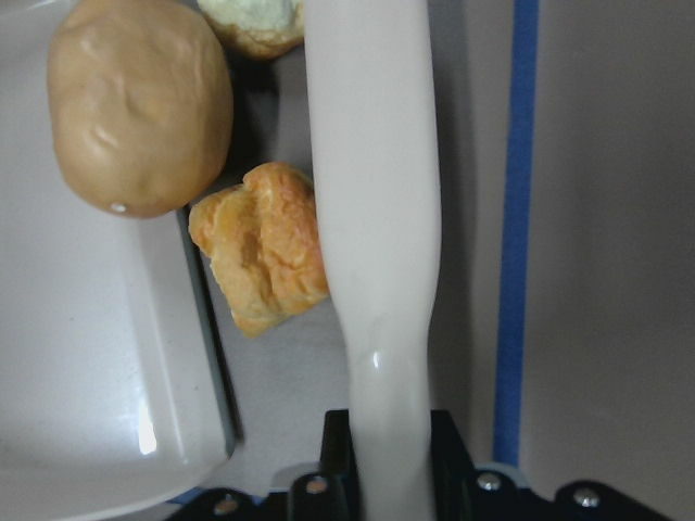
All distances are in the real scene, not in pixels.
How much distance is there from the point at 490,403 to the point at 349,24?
0.149 meters

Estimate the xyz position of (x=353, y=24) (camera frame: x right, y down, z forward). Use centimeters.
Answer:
(0.0, -6.7, 14.4)

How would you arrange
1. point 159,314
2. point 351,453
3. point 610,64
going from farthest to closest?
1. point 159,314
2. point 610,64
3. point 351,453

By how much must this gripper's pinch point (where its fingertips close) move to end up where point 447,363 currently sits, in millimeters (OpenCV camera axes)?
(28, -17, 45)

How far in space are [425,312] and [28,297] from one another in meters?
0.197

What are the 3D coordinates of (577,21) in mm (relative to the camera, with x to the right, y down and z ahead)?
(92, -97, 206)

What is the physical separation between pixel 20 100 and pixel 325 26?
0.604 ft

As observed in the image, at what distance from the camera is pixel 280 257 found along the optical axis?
0.181 meters

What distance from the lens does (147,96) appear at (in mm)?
170

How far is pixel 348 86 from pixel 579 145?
109 millimetres

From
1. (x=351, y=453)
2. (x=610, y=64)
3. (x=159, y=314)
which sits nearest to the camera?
(x=351, y=453)

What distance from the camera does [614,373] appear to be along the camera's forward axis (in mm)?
195

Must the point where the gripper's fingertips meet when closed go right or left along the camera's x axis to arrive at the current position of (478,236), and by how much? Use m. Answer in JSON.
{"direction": "right", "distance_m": 0.040}

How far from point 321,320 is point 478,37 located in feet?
0.450

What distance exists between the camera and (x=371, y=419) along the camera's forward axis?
0.137m

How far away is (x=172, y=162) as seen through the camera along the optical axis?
178 millimetres

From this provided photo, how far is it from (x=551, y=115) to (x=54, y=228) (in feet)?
0.751

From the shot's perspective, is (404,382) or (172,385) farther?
(172,385)

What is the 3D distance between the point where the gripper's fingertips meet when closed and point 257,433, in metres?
0.078

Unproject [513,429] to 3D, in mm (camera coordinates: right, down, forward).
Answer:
(63, 69, 199)

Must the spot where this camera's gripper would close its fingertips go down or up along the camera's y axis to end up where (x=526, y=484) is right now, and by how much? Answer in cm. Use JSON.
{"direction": "down", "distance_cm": 2.9}

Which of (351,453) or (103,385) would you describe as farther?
(103,385)

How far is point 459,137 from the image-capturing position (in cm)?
21.0

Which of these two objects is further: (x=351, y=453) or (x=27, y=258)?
(x=27, y=258)

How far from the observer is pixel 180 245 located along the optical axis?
225 millimetres

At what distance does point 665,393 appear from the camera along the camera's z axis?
0.192 m

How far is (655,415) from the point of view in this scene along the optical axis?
19.2 cm
